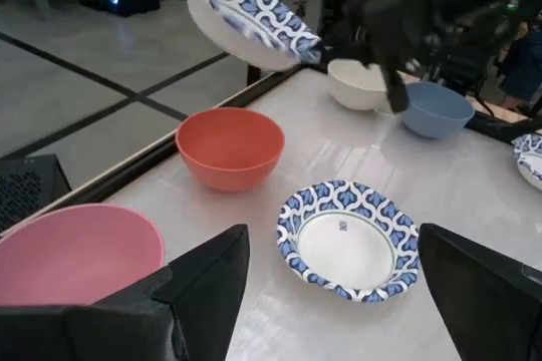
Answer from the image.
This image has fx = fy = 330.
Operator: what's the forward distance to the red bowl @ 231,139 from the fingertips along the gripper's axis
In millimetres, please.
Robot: I'd say 418 millimetres.
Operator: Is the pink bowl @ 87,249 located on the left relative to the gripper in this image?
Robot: Yes.
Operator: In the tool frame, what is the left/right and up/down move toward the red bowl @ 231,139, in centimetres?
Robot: The sideways and vertical offset from the gripper's axis to the red bowl @ 231,139 is 12.8 centimetres to the left and 5.8 centimetres down.
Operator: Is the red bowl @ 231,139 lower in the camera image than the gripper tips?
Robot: No.
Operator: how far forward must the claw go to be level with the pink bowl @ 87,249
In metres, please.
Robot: The pink bowl @ 87,249 is 0.198 metres ahead.
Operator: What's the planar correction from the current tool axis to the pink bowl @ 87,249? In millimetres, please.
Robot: Move 238 millimetres to the left and 126 millimetres down.
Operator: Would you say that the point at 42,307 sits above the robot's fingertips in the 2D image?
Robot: No.
